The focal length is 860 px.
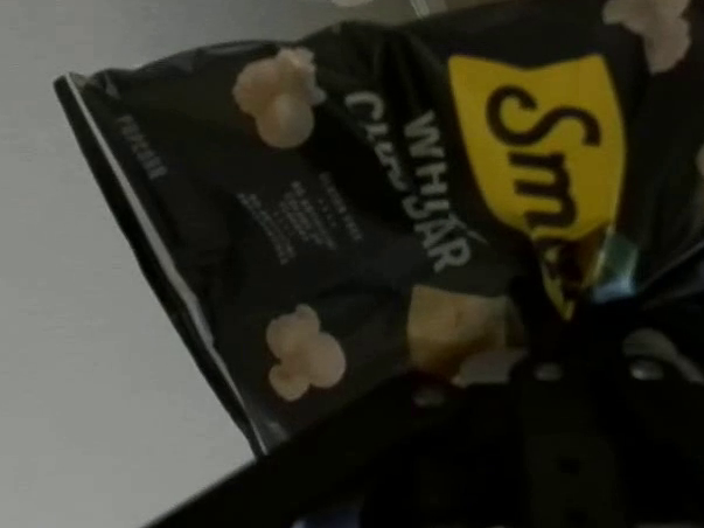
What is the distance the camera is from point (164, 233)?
0.151 m

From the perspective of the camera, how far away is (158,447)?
846 millimetres

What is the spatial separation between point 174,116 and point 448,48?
0.162 feet

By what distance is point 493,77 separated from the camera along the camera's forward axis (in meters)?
0.142

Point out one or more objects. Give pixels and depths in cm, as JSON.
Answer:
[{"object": "floppy black foil packet", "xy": [392, 200], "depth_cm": 14.9}]

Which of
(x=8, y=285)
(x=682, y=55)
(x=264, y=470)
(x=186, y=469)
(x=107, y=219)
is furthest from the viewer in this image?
(x=186, y=469)

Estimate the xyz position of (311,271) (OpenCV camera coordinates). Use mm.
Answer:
(-7, 1, 151)

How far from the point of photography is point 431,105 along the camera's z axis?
146mm

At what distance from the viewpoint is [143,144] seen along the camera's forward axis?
151 mm

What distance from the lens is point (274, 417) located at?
15.2cm

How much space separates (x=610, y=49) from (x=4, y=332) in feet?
2.151

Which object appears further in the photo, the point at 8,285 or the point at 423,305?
the point at 8,285

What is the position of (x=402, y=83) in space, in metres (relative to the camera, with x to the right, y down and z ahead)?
(0.009, -0.031, 0.147)

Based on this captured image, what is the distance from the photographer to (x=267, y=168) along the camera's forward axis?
5.95 inches

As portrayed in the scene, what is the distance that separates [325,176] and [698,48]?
2.61 inches

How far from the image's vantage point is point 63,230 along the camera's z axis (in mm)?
750

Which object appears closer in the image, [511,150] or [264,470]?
[264,470]

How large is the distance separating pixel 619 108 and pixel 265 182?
0.062 m
